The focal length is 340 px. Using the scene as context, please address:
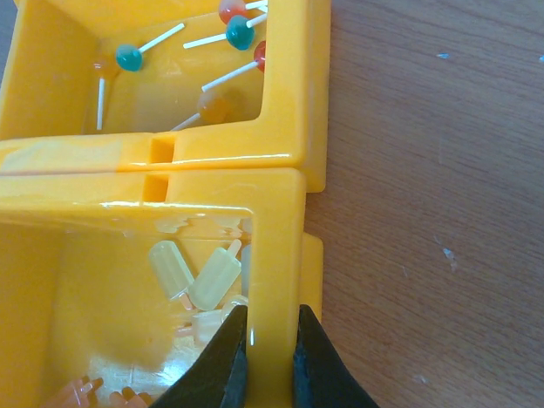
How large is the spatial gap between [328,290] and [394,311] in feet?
0.088

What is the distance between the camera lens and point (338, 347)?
13.7 centimetres

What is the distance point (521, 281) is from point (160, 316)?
0.496ft

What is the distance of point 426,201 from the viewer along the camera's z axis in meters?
0.136

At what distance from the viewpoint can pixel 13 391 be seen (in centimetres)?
16.4

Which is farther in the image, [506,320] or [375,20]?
[375,20]

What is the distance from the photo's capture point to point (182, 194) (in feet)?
0.271

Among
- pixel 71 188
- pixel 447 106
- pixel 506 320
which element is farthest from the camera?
pixel 447 106

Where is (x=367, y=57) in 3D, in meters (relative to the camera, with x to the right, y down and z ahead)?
(0.044, -0.067, 0.156)

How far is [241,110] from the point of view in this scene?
17.0 cm

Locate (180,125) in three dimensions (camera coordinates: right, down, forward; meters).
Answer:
(-0.049, -0.041, 0.181)

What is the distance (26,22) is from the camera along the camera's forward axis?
0.172 metres

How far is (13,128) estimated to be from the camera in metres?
0.166

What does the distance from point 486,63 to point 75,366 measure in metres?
0.240

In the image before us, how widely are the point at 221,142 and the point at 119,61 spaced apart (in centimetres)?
14.9

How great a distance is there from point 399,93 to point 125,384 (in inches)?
7.36

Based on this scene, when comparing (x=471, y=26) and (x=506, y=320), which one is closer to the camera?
(x=506, y=320)

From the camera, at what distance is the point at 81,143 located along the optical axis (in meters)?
0.096

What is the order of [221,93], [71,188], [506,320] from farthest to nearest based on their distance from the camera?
[221,93] → [506,320] → [71,188]

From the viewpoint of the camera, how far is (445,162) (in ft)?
0.448

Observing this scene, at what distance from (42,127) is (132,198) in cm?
13.2

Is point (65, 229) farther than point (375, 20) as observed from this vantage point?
Yes

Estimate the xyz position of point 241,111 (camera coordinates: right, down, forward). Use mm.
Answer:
(-15, -46, 170)
